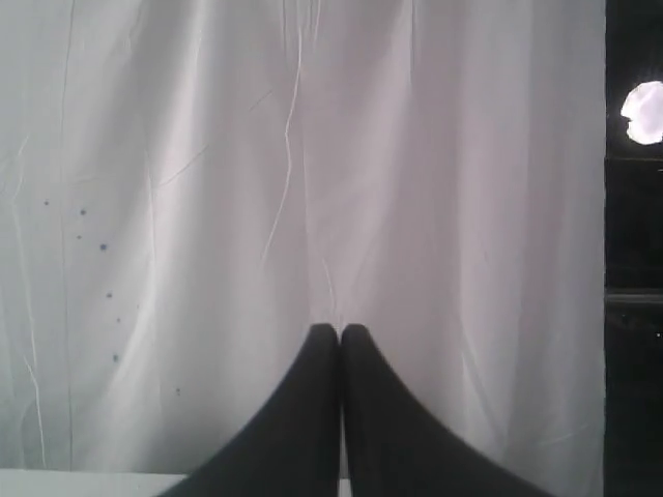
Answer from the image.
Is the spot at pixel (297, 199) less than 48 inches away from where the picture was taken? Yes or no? yes
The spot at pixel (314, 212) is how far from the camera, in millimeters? The spot at pixel (314, 212) sits about 653 millimeters away.
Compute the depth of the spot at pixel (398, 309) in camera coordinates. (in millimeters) Maybe 656 millimeters.
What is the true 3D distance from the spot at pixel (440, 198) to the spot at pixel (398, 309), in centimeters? It comes to 15.1 centimeters.
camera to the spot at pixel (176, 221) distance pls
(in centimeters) It's about 67.9 centimeters away.
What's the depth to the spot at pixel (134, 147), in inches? It's about 26.6 inches away.
